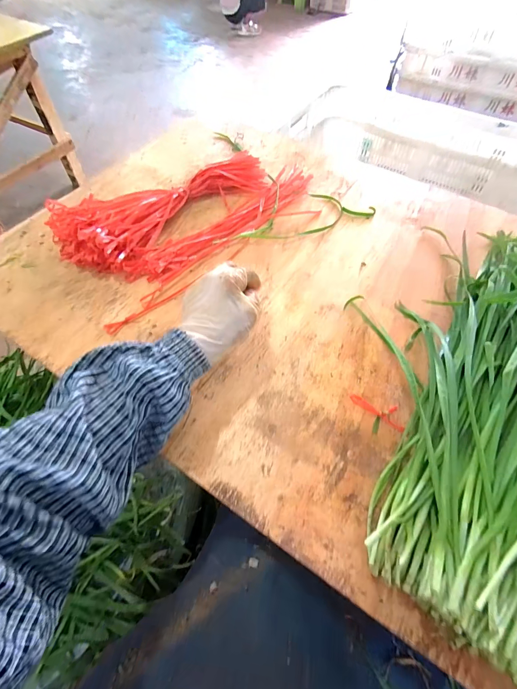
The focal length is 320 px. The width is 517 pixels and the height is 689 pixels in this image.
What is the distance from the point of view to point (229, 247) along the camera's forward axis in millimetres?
473

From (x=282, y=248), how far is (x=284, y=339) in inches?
6.36

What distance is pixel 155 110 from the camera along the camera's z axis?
68.62 inches

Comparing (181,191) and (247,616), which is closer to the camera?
(247,616)

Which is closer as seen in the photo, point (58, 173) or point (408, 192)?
point (408, 192)

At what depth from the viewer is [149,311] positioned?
41.2 centimetres

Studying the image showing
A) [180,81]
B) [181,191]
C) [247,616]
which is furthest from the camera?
[180,81]

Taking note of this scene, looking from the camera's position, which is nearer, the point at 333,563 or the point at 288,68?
the point at 333,563

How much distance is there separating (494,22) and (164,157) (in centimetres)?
126.8

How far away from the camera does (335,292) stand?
1.422ft

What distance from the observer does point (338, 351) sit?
386mm

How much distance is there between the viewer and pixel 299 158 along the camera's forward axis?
0.603m

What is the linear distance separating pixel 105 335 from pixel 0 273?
0.199 meters

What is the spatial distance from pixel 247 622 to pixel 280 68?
2661mm

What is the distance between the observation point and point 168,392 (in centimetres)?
25.8

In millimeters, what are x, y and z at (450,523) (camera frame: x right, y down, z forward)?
(133, 124, 222)

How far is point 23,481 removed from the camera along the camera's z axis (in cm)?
19.7

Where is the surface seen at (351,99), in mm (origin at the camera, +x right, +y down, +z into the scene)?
(265, -697, 907)

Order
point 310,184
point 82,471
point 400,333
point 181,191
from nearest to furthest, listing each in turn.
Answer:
1. point 82,471
2. point 400,333
3. point 181,191
4. point 310,184

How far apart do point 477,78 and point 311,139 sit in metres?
0.743

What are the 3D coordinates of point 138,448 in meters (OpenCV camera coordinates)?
(-0.109, 0.094, 0.290)

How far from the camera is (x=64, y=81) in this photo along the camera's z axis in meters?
2.015

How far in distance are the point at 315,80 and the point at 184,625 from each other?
7.670 feet
